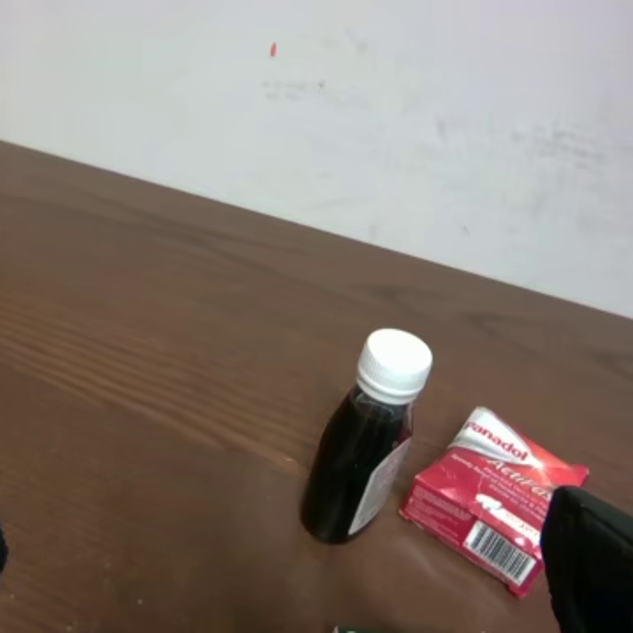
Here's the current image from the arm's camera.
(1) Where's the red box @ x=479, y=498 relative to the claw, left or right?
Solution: right
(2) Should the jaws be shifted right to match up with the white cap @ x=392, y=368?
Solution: yep
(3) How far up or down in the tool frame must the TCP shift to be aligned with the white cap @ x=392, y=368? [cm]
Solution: down by 5.2 cm
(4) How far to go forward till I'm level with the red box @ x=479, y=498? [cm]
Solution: ~14.7 cm
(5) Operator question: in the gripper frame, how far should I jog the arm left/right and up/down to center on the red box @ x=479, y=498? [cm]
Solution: right by 11.2 cm / down by 13.5 cm
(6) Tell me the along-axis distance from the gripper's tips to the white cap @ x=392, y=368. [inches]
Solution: ~5.3 in
